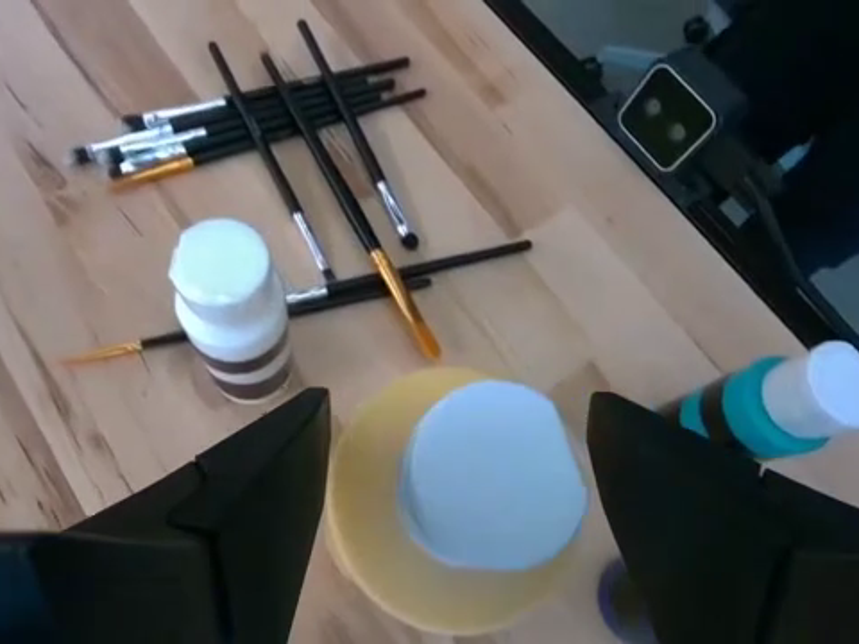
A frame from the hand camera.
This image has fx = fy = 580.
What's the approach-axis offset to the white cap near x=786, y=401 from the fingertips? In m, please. Close to 0.068 metres.
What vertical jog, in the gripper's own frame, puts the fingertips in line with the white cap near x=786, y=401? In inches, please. The gripper should go 1.1 inches down.
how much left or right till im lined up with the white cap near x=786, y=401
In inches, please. 4.3 inches right or so.
